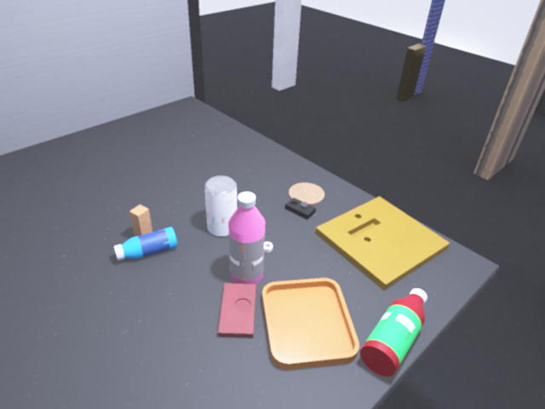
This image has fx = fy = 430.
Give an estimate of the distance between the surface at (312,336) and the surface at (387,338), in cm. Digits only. 13.2
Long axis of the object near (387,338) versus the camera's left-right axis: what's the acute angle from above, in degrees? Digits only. 53
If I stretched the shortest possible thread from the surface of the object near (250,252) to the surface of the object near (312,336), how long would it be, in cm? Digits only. 2.8
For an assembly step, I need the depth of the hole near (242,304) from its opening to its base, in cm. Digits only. 0.4
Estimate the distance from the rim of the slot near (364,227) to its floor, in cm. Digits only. 1.6
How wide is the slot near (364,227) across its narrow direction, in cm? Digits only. 2.1
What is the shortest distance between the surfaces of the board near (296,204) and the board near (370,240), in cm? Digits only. 4.7
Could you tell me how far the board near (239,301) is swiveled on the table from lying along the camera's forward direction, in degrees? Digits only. 1
